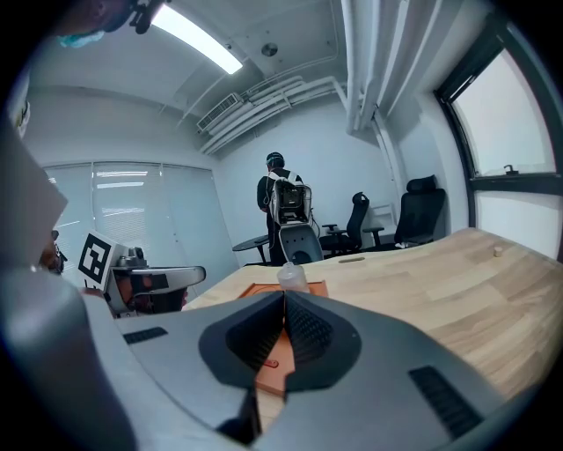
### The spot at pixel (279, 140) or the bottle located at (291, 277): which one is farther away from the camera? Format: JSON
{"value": "spot at pixel (279, 140)"}

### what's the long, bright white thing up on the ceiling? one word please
light

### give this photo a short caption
gripper's view of an office room

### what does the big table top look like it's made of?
it looks like it's made of light wood.

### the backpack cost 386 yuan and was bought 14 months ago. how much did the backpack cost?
386 yuan

